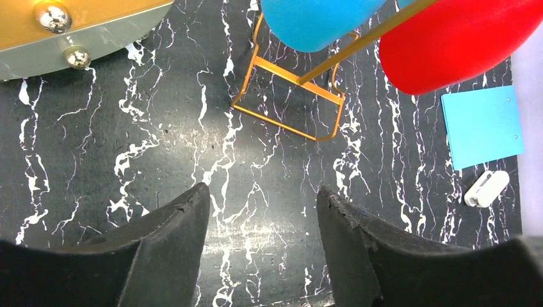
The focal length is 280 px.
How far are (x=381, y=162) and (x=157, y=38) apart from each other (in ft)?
1.349

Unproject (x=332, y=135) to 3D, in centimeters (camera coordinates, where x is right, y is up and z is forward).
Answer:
(10.4, 3.3, 43.5)

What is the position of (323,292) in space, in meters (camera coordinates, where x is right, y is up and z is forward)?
(0.090, -0.217, 0.438)

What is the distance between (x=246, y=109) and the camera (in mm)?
403

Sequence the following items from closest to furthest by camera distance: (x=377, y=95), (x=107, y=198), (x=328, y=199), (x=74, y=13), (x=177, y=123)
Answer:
1. (x=328, y=199)
2. (x=74, y=13)
3. (x=107, y=198)
4. (x=177, y=123)
5. (x=377, y=95)

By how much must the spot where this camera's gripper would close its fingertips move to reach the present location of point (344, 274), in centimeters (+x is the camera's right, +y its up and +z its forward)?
(3.0, -2.5, -5.0)

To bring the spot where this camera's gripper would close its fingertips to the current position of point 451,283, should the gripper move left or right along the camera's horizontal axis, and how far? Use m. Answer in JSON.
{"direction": "right", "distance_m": 0.034}

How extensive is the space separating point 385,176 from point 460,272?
0.491m

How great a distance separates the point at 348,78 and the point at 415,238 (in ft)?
1.452

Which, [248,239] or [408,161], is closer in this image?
[248,239]

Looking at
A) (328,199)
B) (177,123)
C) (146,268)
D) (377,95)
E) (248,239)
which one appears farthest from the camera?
(377,95)

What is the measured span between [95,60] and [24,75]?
0.077 meters

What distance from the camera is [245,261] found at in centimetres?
39.3

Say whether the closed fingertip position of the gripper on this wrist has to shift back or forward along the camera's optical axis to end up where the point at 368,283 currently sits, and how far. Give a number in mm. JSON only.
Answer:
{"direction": "back", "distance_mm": 73}

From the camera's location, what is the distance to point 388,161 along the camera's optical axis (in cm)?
50.5

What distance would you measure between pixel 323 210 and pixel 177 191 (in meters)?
0.272

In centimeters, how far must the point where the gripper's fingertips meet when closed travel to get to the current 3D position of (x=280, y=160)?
27.4

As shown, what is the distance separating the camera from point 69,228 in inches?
12.40

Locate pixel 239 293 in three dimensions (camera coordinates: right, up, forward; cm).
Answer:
(-3.8, -19.3, 38.6)

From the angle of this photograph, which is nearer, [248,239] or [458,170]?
[248,239]

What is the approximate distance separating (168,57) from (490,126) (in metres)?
0.686

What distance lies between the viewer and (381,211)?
19.40 inches

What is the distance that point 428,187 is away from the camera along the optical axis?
0.540m

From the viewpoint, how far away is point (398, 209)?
1.666 ft

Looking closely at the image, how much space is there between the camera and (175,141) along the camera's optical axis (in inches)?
14.35

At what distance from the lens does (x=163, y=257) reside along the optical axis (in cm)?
8.6

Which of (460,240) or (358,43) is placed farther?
(460,240)
